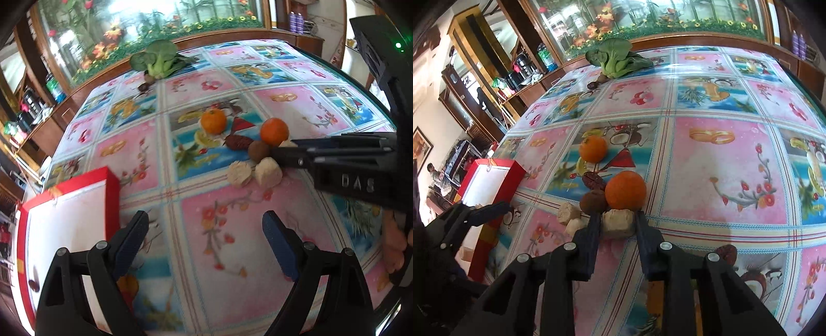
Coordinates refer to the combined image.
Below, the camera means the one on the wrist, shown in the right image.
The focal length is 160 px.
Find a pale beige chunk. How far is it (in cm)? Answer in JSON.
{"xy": [619, 224], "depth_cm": 10.9}
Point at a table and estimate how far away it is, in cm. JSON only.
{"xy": [723, 161], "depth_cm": 12.5}
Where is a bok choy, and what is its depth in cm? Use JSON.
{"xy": [616, 60], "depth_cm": 28.6}
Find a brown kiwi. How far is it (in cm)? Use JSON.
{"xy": [593, 202], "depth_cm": 12.8}
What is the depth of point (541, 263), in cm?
6.7
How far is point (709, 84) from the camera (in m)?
0.202
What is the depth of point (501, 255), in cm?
14.8
